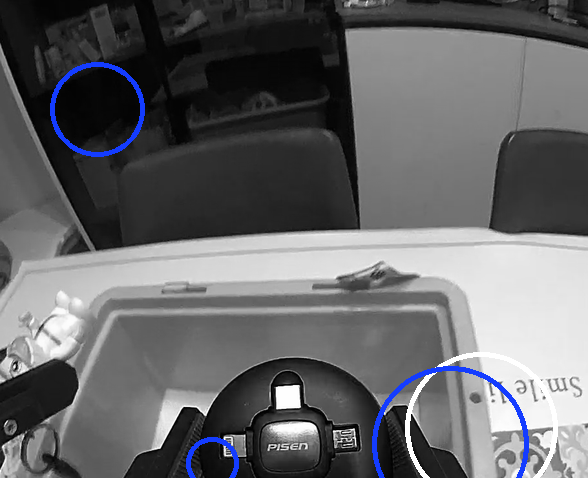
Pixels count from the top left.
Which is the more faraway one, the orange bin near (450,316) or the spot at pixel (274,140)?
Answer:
the spot at pixel (274,140)
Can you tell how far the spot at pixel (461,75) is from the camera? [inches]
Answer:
29.6 inches
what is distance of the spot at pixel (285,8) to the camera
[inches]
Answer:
33.3 inches
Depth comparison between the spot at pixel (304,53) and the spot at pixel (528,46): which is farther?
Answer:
the spot at pixel (304,53)
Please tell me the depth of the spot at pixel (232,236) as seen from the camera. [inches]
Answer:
24.8 inches
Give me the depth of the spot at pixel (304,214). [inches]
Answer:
23.9 inches
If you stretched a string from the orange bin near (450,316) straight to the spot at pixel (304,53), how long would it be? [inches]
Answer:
44.1 inches
